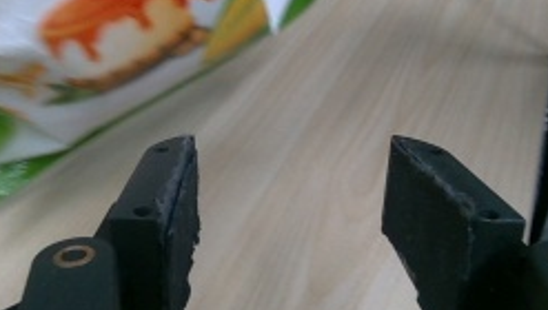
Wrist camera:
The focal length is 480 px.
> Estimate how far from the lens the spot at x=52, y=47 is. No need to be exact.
13 centimeters.
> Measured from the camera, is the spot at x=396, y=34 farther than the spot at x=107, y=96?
Yes.
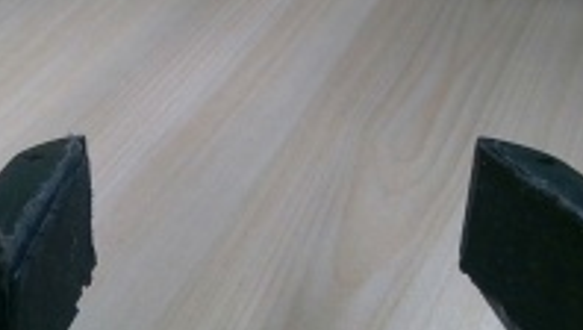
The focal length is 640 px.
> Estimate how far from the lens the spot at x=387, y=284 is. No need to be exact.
18 centimeters.
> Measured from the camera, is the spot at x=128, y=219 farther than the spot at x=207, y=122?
No.
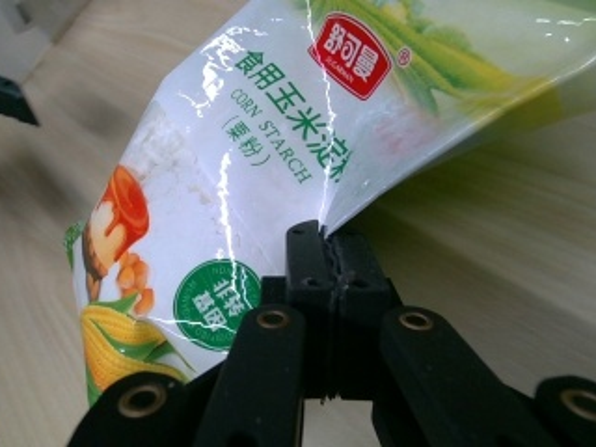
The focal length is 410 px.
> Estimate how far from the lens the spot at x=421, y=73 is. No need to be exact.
9 centimeters.
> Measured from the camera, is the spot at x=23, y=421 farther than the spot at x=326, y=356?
Yes.
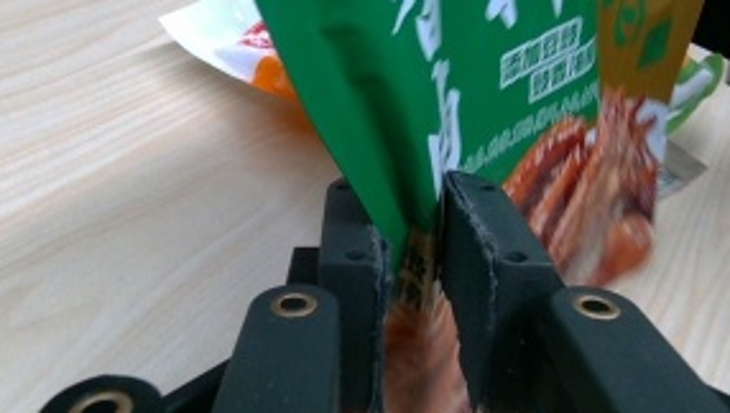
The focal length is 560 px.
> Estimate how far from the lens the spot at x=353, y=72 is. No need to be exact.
8 centimeters.
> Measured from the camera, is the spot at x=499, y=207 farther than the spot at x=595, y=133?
No.
